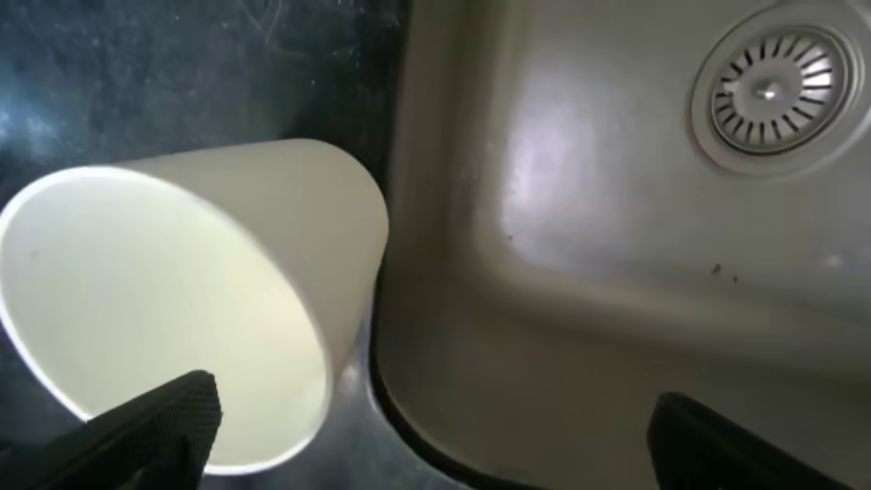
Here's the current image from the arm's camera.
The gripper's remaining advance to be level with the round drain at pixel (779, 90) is 0.25 m.
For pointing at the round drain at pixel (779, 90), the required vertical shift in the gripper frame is up.
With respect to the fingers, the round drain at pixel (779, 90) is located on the right.
